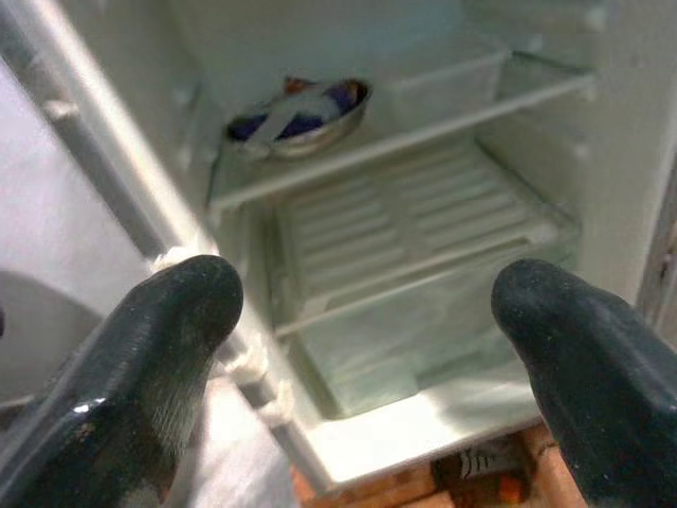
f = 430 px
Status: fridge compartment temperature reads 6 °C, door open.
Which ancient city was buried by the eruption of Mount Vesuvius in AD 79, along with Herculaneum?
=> Pompeii
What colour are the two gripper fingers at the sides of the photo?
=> Black
Between the spot at 156,446 and the bowl at 298,115, which is nearer the lens?
=> The spot at 156,446 is closest.
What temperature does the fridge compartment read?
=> The fridge compartment reads 6 °C.
Range to the shelf at 402,131? No need to be exact.
=> Estimated at 0.42 metres.
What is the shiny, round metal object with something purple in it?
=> A bowl
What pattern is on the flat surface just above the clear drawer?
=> Rows of parallel ridges
